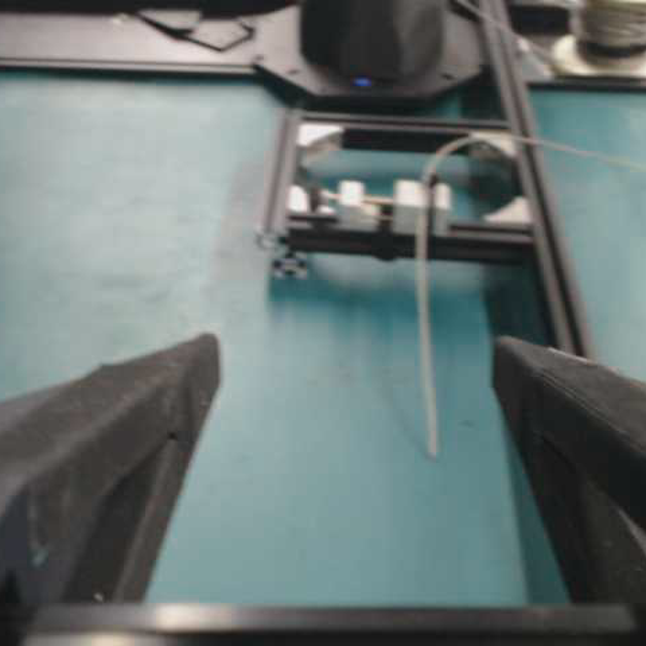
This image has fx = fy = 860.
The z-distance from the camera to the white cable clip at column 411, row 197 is 517 mm.
